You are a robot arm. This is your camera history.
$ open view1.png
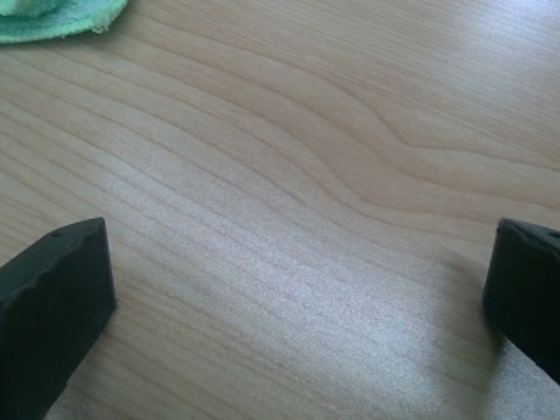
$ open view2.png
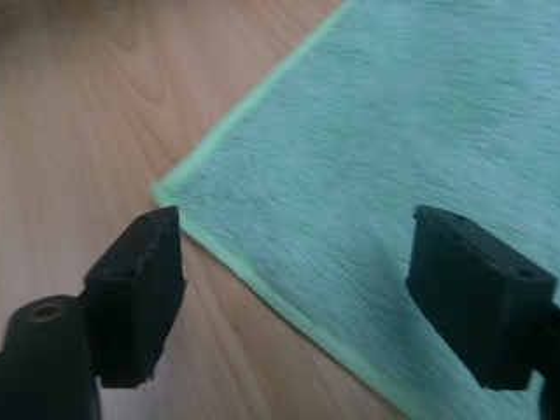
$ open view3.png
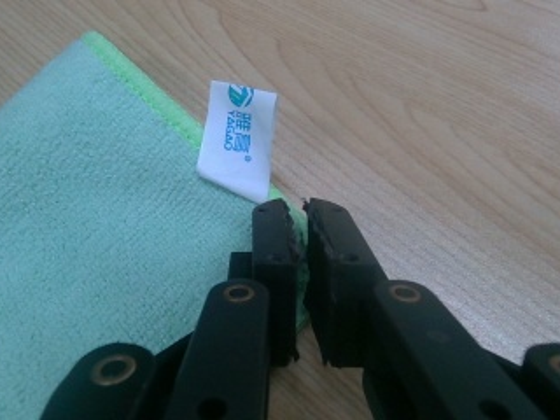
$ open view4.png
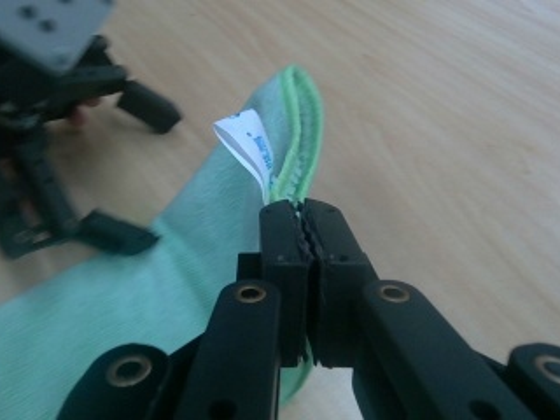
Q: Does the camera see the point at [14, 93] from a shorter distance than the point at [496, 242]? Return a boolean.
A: True
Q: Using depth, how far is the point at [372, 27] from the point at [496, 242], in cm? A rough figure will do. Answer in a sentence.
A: A string stretched from the point at [372, 27] to the point at [496, 242] would measure 22 centimetres.
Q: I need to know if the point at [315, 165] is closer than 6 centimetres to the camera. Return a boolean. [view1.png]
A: False
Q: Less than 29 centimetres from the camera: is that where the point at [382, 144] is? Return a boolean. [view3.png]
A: True
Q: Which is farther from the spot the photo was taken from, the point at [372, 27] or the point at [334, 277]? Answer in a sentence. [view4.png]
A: In terms of distance to the camera, between the point at [372, 27] and the point at [334, 277] the larger belongs to the point at [372, 27].
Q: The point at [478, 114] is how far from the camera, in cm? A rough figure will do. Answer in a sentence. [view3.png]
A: The point at [478, 114] sits 12 centimetres from the camera.
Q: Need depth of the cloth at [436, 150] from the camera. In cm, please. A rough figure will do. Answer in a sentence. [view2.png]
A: The cloth at [436, 150] lies at roughly 14 centimetres from the camera.
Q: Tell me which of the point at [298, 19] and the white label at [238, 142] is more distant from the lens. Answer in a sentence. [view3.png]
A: Of the point at [298, 19] and the white label at [238, 142], the more distant from the viewpoint is the point at [298, 19].
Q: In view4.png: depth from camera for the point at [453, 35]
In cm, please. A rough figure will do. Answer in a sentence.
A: The camera's distance to the point at [453, 35] comes out to 34 centimetres.
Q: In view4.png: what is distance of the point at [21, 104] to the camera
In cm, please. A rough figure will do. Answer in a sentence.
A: Seen from the camera, the point at [21, 104] lies at a depth of 18 centimetres.
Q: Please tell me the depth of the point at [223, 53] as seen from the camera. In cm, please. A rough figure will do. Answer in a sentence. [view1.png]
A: The point at [223, 53] sits 13 centimetres from the camera.
